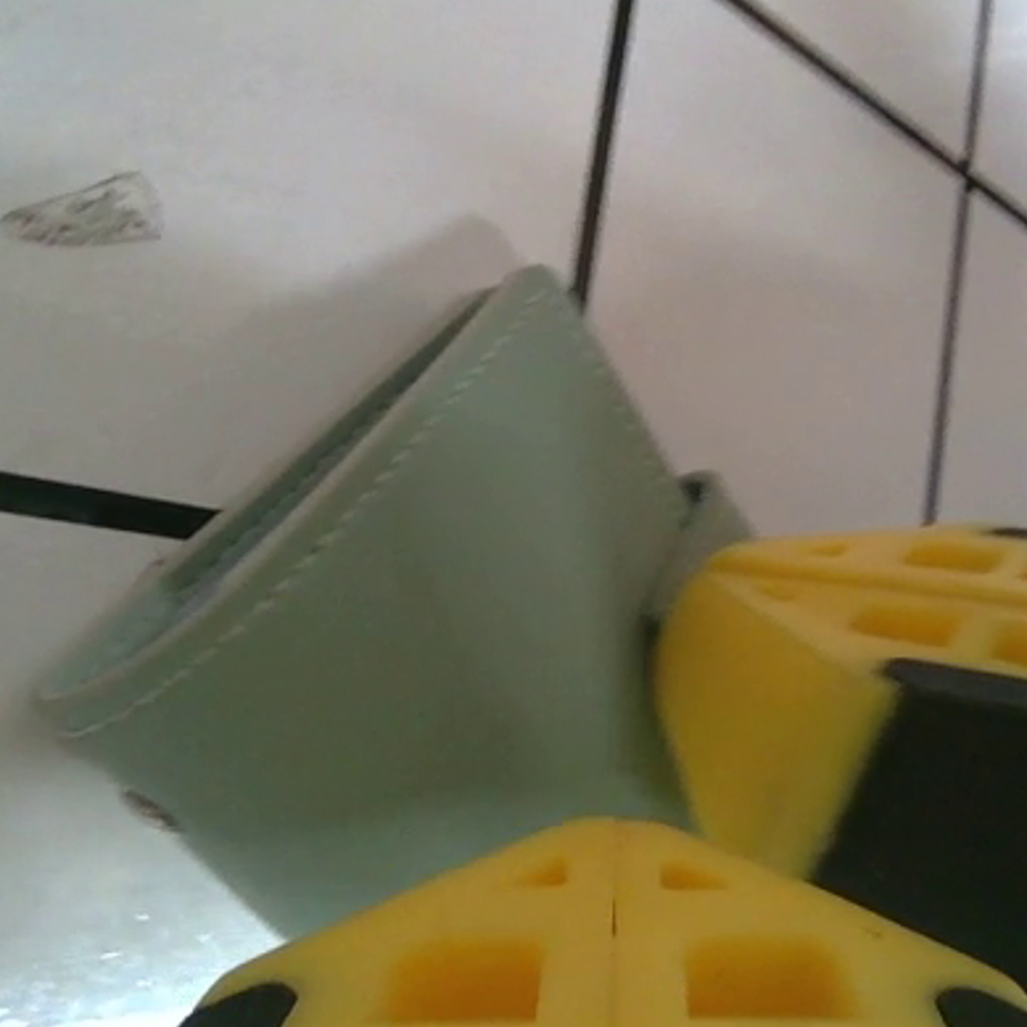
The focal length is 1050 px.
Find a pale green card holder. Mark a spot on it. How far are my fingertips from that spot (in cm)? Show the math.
Where the fingertips would meet: at (615, 874), depth: about 9.4 cm
Pale green card holder: at (378, 679), depth: about 10.8 cm
Forward = object depth - fingertip depth = 10.8 - 9.4 = 1.4 cm
Right of the fingertips: about -2.4 cm
Down from the fingertips: about -1.5 cm
Straight-line distance = sqrt(forward^2 + right^2 + down^2) = sqrt(1.4^2 + (-2.4)^2 + (-1.5)^2) = 3.2 cm
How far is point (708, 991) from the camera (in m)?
0.07
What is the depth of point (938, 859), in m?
0.09
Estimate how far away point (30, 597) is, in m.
0.10
